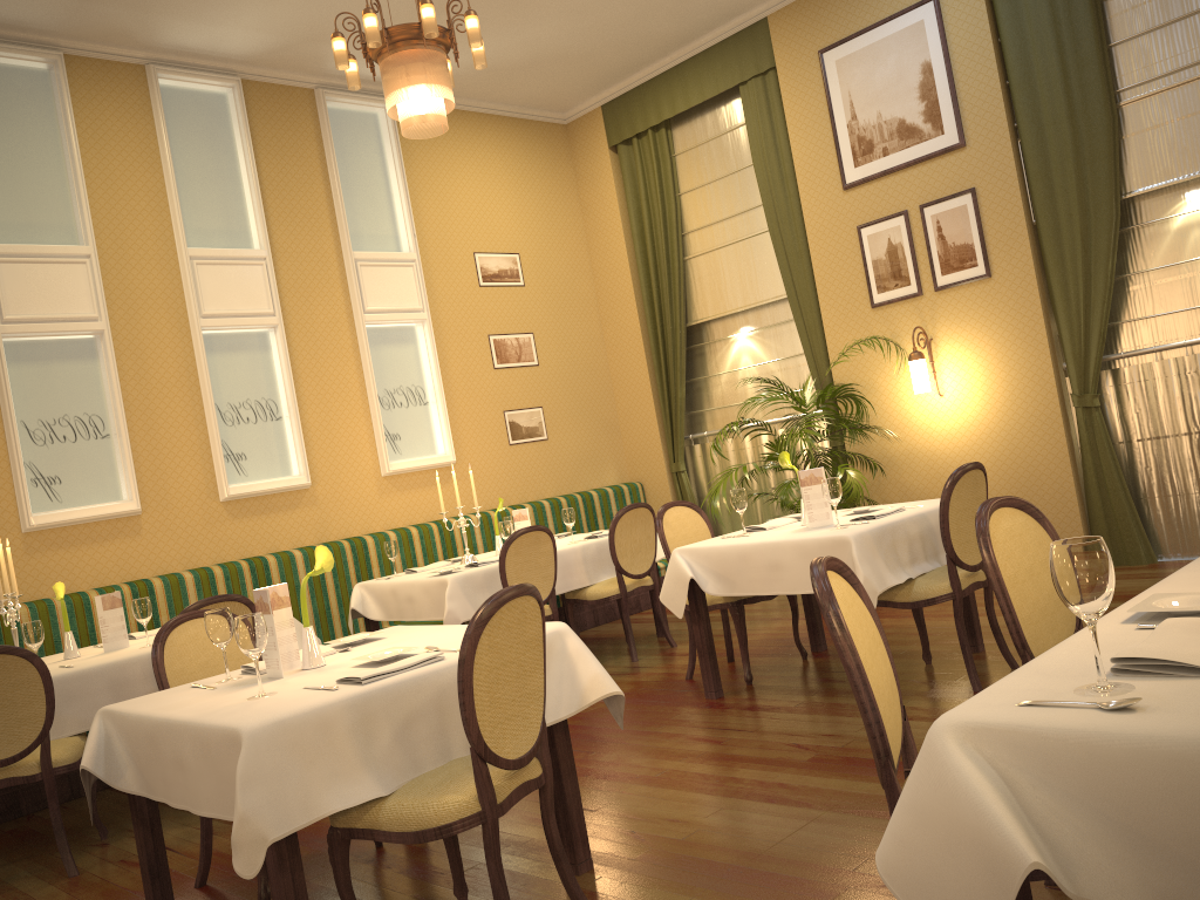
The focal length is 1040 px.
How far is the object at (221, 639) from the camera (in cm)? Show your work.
Opposite edges: (218, 608), (223, 681)
Real span ≈ 23.1 cm
Span in the image = √((223 − 218)² + (681 − 608)²) = 73 px
Distance = focal length × real span ÷ span in the image = 1040 × 23.1 ÷ 73 = 329.1 cm
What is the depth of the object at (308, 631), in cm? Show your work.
Opposite edges: (320, 544), (308, 670)
Real span ≈ 39.4 cm
Span in the image = √((320 − 308)² + (670 − 544)²) = 127 px
Distance = focal length × real span ÷ span in the image = 1040 × 39.4 ÷ 127 = 322.6 cm
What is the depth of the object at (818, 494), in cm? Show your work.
Opposite edges: (810, 468), (818, 527)
Real span ≈ 28.3 cm
Span in the image = √((818 − 810)² + (527 − 468)²) = 60 px
Distance = focal length × real span ÷ span in the image = 1040 × 28.3 ÷ 60 = 490.5 cm
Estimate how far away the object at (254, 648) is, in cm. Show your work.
Opposite edges: (249, 614), (260, 698)
Real span ≈ 23.6 cm
Span in the image = √((260 − 249)² + (698 − 614)²) = 85 px
Distance = focal length × real span ÷ span in the image = 1040 × 23.6 ÷ 85 = 288.8 cm
